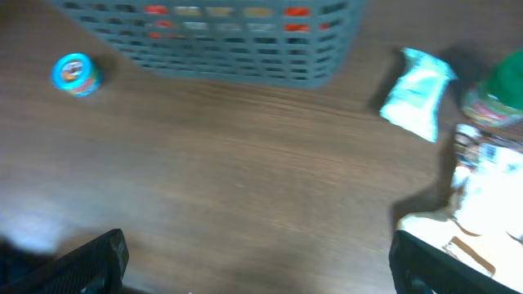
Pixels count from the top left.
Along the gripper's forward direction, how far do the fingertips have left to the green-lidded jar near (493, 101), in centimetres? 24.0 cm
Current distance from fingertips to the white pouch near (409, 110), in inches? 13.1 in
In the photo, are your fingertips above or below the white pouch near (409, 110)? below
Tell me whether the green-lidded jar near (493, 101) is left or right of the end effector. right
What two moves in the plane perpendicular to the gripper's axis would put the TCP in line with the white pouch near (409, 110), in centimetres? right by 19.7 cm / down by 3.0 cm
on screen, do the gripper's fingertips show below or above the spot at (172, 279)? above
